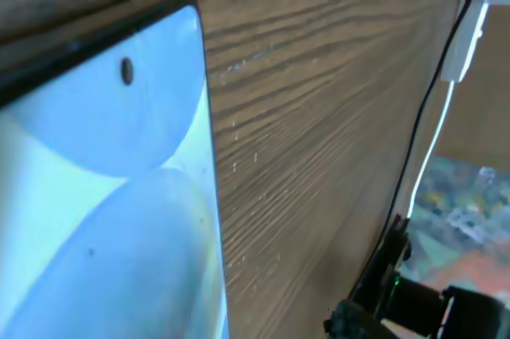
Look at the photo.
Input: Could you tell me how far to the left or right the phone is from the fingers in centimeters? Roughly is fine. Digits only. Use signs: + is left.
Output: 3
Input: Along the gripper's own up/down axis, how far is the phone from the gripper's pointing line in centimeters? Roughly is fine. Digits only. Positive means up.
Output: 3
